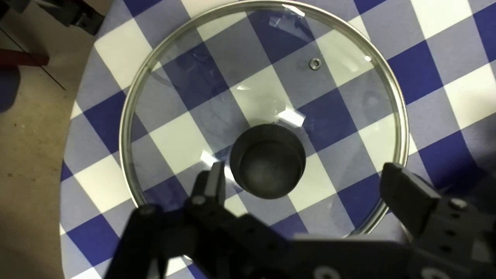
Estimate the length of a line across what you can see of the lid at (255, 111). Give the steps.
Actual span ≈ 23.5 cm
Edges: (131, 85), (407, 143)
Span in pixels = sqrt((407 - 131)^2 + (143 - 85)^2) = 282 px
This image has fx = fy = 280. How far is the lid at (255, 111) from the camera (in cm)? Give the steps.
Distance from the camera = focal length * actual span / span in pixels = 280 * 23.5 / 282 = 23.3 cm
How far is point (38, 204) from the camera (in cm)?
98.7
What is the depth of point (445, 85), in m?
0.24
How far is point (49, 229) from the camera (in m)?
1.01
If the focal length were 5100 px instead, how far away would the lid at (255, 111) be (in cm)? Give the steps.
Distance from the camera = focal length * actual span / span in pixels = 5100 * 23.5 / 282 = 425.0 cm
